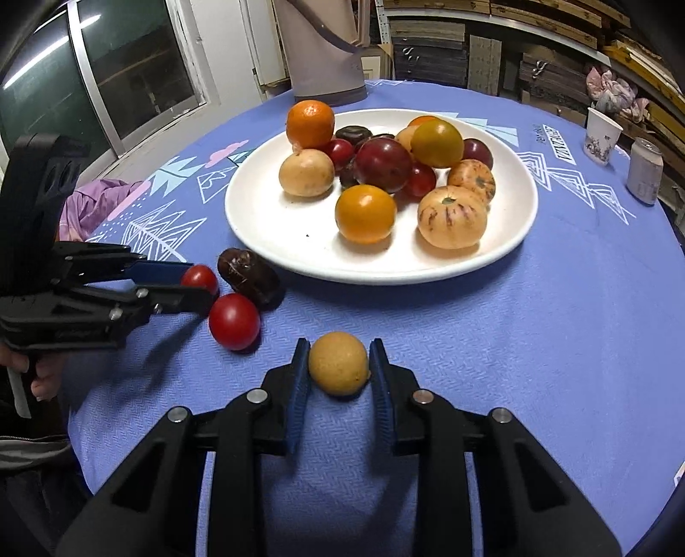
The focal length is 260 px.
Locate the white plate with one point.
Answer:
(274, 240)

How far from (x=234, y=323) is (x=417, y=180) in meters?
0.15

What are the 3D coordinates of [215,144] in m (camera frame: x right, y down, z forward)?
(-0.224, -0.251, 0.395)

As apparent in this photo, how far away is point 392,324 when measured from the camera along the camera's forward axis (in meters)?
0.14

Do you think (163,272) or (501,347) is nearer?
(501,347)

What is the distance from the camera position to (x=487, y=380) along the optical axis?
0.11 metres

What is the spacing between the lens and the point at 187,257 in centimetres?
20.6

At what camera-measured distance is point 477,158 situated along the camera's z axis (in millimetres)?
172

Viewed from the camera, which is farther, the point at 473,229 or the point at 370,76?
the point at 370,76

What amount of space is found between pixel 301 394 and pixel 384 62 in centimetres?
147.2

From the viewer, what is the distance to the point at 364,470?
0.10m

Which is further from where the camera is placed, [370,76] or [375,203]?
[370,76]

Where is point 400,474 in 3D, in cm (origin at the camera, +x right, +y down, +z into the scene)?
(2.8, 8.6, 9.2)

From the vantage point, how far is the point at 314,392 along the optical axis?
12.4 centimetres

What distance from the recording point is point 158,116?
2.978 feet

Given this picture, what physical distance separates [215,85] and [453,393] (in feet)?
5.22

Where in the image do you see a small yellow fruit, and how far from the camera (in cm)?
[338,363], 10.5 cm

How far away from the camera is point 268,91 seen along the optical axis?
1.26m

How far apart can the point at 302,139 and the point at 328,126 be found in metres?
0.02
